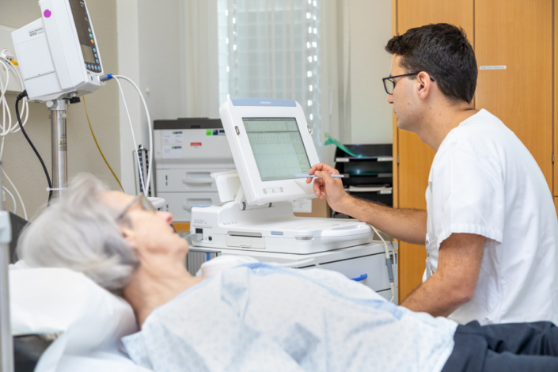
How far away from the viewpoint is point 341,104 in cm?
319

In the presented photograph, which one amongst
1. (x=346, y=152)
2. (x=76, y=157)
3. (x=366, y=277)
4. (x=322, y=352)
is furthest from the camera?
(x=346, y=152)

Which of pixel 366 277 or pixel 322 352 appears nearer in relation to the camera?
pixel 322 352

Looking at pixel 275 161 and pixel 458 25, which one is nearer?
pixel 275 161

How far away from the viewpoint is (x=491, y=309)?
1.19 metres

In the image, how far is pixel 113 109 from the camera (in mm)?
2584

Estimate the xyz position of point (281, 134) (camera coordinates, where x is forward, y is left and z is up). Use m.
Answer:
(1.65, -0.01, 0.17)

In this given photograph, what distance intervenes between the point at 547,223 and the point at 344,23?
7.42ft

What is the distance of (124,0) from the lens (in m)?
2.59

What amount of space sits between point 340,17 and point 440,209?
2.29 metres

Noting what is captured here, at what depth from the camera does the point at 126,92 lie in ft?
8.70

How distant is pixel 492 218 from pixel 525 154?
235 mm

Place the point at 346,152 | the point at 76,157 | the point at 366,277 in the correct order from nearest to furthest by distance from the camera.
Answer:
the point at 366,277
the point at 76,157
the point at 346,152

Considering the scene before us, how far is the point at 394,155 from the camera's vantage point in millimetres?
2389

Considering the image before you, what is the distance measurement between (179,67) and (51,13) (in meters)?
1.75

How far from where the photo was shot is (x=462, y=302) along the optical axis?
1.15 metres

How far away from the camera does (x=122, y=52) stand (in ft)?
8.55

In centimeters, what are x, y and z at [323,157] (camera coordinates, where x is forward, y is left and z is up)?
(316, -29, 19)

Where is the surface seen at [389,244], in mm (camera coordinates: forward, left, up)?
(1644, -373, -196)

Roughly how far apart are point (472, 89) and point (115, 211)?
41.2 inches

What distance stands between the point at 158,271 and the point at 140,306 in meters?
0.07

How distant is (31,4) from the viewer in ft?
6.54

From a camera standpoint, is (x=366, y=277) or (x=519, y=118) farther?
(x=519, y=118)
